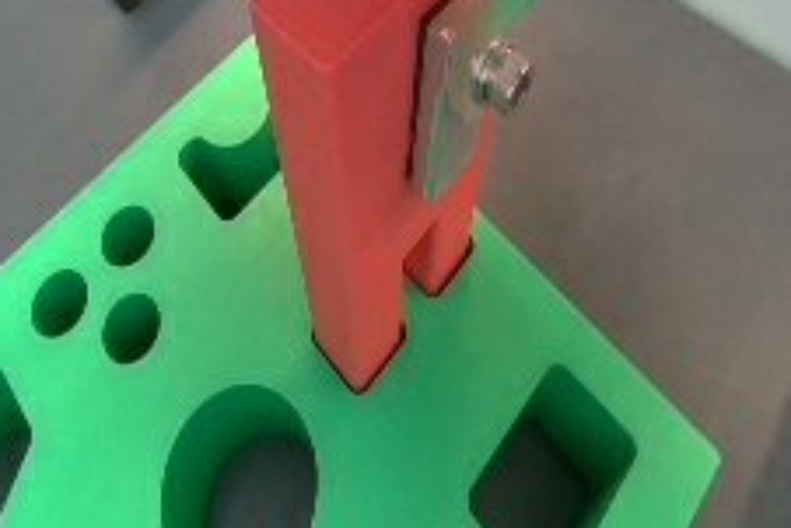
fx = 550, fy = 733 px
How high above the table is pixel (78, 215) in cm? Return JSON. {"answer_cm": 5.0}
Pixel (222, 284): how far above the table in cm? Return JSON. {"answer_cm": 4.9}
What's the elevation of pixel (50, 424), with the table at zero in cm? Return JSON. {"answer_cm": 4.9}
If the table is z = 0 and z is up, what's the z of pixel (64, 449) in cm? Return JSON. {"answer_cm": 4.9}
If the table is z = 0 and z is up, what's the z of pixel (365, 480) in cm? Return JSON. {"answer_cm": 4.8}
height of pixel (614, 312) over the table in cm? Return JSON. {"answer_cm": 0.0}
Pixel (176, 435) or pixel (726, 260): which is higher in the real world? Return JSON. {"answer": "pixel (176, 435)"}
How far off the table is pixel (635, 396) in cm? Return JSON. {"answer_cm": 4.7}
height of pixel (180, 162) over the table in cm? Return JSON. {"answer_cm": 4.7}
